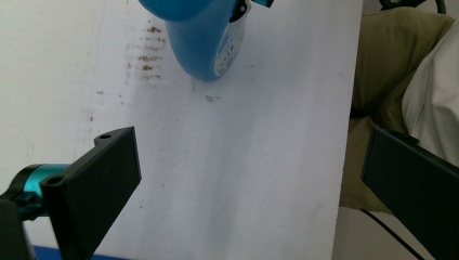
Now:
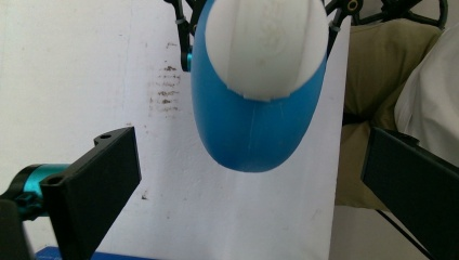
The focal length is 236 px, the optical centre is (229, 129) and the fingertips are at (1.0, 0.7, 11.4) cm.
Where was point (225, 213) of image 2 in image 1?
[211, 205]
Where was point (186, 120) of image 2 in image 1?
[170, 91]
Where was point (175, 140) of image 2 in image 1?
[156, 114]
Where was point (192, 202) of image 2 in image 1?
[171, 189]
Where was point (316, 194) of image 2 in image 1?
[319, 185]
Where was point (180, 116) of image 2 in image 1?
[162, 86]
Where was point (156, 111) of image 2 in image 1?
[134, 78]
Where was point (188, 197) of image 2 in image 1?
[167, 183]
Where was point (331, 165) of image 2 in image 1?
[338, 151]
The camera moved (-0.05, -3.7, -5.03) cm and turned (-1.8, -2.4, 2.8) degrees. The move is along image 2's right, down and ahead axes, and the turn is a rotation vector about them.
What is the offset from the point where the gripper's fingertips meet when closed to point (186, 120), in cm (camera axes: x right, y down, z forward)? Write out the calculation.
Same point in image 1: (170, 91)
Lens distortion: small
With the camera's turn undone = (170, 91) rotated by (1.8, 2.4, -2.8) degrees = (178, 86)
Parallax in y = 86 − 120 = -34 px
Pixels from centre = 86 − 129 = -43 px
Depth = (focal length × move down − pixels from centre × move ahead) / parallax = (236 × (-3.7) − (-43) × (-5.03)) / (-34) = (-873.2 − 216.29) / (-34) = -1089.49 / (-34) = 32.0 cm
Right of the camera = (x − centre x) × depth / focal length = (186 − 229) × 32.0 / 236 = -5.8 cm
Down from the camera = (y − centre y) × depth / focal length = (120 − 129) × 32.0 / 236 = -1.2 cm
Offset = (right, down, depth) − fingertips = (-5.8, -1.2, 32.0) − (1.0, 0.7, 11.4) = (-6.8, -1.9, 20.6) cm
Would the fingertips close on that exact spot? no
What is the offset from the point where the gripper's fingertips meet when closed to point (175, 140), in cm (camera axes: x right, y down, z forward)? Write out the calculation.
Same point in image 1: (156, 114)
Lens distortion: small
With the camera's turn undone = (156, 114) rotated by (1.8, 2.4, -2.8) degrees = (166, 110)
Parallax in y = 110 − 140 = -30 px
Pixels from centre = 110 − 129 = -19 px
Depth = (focal length × move down − pixels from centre × move ahead) / parallax = (236 × (-3.7) − (-19) × (-5.03)) / (-30) = (-873.2 − 95.57) / (-30) = -968.77 / (-30) = 32.3 cm
Right of the camera = (x − centre x) × depth / focal length = (175 − 229) × 32.3 / 236 = -7.4 cm
Down from the camera = (y − centre y) × depth / focal length = (140 − 129) × 32.3 / 236 = 1.5 cm
Offset = (right, down, depth) − fingertips = (-7.4, 1.5, 32.3) − (1.0, 0.7, 11.4) = (-8.4, 0.8, 20.9) cm
Would the fingertips close on that exact spot? no
